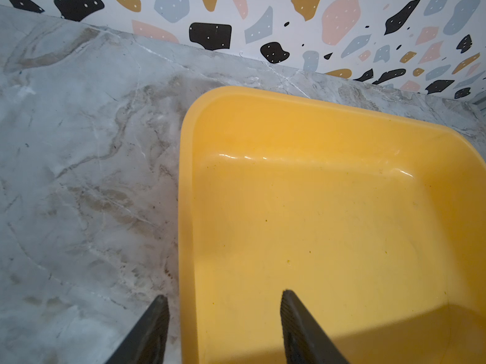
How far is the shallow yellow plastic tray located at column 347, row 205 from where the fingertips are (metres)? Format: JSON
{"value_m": 0.185}
